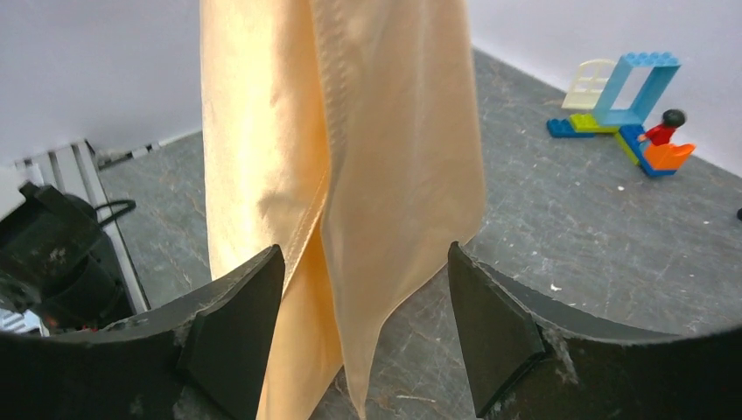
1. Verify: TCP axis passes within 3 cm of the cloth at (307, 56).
No.
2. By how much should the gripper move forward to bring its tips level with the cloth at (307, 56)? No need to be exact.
I'd say 6 cm.
